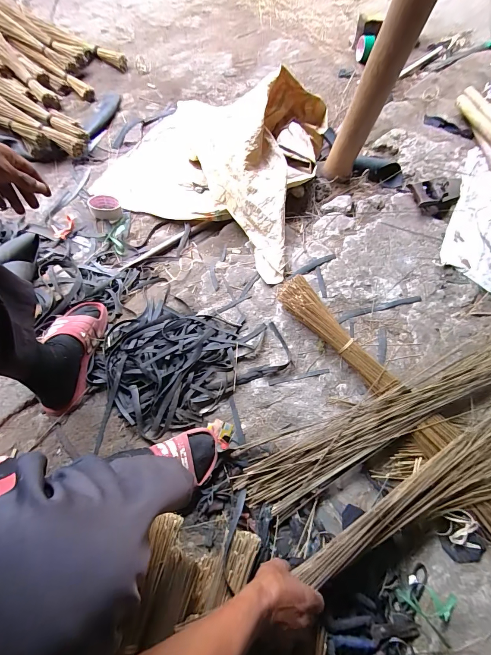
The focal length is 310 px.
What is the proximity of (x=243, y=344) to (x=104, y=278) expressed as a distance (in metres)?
0.418

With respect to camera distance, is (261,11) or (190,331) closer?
(190,331)

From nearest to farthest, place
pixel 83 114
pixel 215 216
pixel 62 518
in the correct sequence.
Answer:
1. pixel 62 518
2. pixel 215 216
3. pixel 83 114

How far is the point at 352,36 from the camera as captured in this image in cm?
135.6

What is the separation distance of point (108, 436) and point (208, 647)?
425 mm

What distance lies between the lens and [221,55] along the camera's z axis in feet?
4.390

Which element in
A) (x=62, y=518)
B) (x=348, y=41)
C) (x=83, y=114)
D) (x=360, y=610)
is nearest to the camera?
(x=62, y=518)

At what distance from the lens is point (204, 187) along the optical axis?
1.009m

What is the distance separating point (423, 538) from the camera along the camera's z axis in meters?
0.608

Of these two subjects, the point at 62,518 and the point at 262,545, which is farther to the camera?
the point at 262,545

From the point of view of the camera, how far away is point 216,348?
72.4cm

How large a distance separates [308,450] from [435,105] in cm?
126.3

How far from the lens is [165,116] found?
3.666 ft

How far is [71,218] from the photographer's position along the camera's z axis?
37.56 inches

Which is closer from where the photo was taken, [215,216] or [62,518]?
[62,518]

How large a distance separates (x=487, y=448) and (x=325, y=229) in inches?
24.66

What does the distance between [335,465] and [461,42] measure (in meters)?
1.787

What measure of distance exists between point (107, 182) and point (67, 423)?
2.521 ft

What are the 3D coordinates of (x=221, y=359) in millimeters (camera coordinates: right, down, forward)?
(-54, 74, 717)

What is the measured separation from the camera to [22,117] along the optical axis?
1.016 m

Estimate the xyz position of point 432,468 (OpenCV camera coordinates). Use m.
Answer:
(0.358, 0.271, 0.602)

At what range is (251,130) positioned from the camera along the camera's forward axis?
786mm

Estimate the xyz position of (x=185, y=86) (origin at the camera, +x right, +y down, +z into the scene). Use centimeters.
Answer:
(-23.2, -93.0, 120.8)
